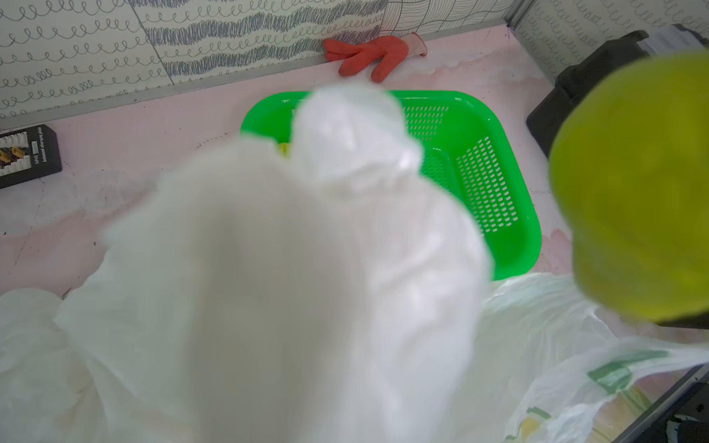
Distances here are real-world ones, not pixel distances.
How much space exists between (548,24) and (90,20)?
0.884m

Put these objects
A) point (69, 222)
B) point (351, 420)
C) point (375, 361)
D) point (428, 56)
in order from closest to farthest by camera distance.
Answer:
point (351, 420) → point (375, 361) → point (69, 222) → point (428, 56)

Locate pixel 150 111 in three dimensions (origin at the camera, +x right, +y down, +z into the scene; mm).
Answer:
(-329, -167, 416)

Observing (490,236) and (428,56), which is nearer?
(490,236)

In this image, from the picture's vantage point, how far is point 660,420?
400 mm

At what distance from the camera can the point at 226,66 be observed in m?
0.467

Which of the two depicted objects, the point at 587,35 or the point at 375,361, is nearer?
the point at 375,361

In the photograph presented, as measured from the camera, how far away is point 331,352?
168mm

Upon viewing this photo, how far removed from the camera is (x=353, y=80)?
50.9cm

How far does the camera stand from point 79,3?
312 mm

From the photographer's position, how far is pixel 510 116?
1.813 feet

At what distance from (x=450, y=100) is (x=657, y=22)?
0.437m

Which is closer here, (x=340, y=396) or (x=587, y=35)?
(x=340, y=396)

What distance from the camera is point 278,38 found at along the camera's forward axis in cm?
46.5

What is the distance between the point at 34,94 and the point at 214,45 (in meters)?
0.268

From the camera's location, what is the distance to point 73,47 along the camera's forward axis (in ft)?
1.142

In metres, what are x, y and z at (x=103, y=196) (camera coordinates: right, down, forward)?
(-0.352, -0.034, 0.365)

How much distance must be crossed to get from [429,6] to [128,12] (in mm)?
528

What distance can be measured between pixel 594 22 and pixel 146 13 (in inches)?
32.49

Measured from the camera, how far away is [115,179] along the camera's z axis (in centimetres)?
37.5

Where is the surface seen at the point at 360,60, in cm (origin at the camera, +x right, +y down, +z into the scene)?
(1.1, -29.2, 50.8)

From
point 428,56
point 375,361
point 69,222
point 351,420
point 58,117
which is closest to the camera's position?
point 351,420

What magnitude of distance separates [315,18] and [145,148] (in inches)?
13.71
